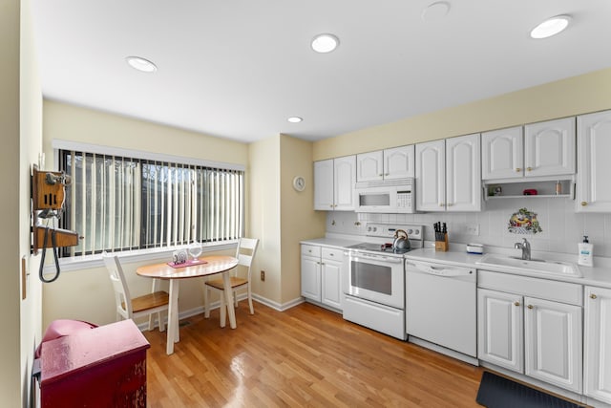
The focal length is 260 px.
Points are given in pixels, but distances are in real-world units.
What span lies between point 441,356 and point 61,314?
143 inches

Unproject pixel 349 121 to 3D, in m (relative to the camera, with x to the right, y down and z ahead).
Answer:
(0.53, -0.99, 3.08)

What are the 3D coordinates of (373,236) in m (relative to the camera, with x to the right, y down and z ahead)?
(0.94, 0.45, 3.52)

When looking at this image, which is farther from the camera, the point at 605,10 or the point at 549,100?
the point at 549,100

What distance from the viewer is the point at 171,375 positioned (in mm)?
2137

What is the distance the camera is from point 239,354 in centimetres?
243

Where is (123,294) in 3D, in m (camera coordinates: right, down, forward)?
(-1.67, 0.83, 2.34)

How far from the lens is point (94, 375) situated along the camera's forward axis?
1.20m

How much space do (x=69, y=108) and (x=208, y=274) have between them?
2.10m

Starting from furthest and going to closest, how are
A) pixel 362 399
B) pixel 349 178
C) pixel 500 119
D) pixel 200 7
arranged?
pixel 349 178 > pixel 500 119 > pixel 362 399 > pixel 200 7

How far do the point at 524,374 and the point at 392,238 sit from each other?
1708 mm

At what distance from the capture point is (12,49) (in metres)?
0.90

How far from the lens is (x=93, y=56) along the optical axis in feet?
5.62

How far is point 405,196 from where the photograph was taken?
9.54ft

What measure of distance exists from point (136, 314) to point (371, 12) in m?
3.02

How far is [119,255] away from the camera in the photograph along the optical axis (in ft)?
9.19

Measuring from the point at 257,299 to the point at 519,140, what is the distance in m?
3.62

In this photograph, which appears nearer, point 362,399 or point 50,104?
point 362,399

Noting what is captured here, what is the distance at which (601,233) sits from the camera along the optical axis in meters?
2.14

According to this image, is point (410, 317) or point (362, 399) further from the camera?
point (410, 317)

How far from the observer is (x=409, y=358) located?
237cm

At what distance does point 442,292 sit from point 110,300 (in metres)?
3.36

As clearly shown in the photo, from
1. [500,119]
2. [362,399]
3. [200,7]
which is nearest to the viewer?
[200,7]
